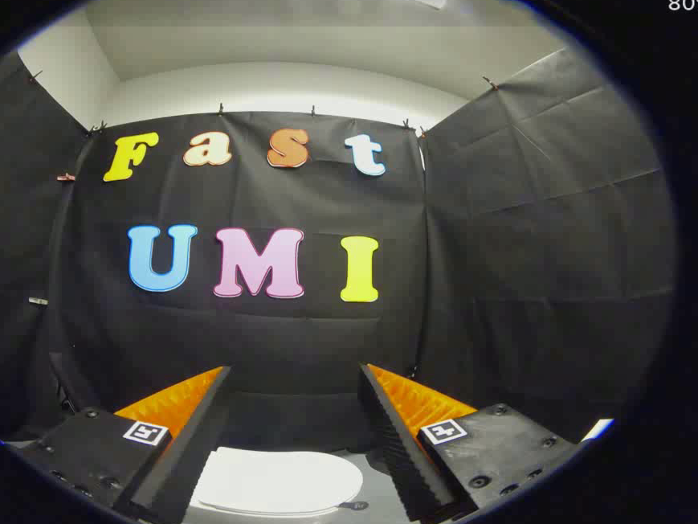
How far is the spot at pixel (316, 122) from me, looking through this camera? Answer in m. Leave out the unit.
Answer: 1.185
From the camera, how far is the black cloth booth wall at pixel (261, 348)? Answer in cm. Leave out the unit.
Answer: 95.3
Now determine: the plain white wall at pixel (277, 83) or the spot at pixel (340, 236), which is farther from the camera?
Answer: plain white wall at pixel (277, 83)
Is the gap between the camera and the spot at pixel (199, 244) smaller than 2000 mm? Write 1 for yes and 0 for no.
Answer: 1
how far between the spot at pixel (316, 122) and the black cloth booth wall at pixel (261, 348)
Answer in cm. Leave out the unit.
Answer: 129.7
